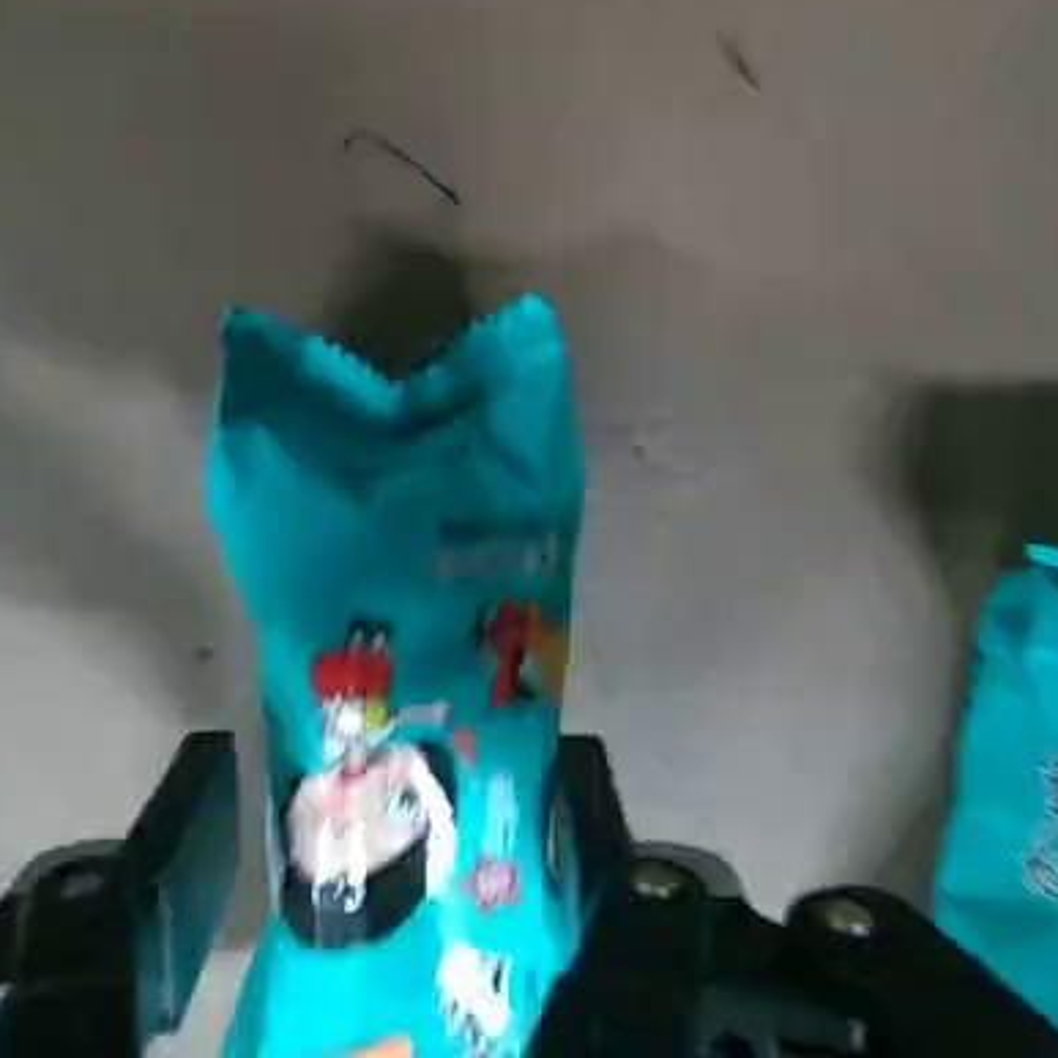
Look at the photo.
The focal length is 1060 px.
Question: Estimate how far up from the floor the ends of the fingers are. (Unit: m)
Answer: 0.022 metres

